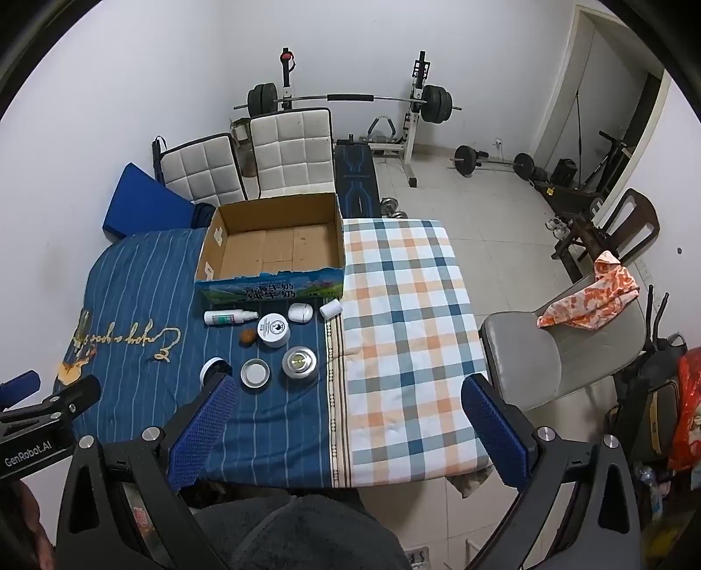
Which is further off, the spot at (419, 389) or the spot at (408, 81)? the spot at (408, 81)
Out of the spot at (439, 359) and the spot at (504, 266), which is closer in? the spot at (439, 359)
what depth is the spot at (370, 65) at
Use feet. 5.0 ft
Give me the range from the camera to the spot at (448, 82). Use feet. 5.3 ft
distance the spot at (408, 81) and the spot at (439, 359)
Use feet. 7.2 ft
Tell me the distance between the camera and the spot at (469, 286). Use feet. 4.9 ft
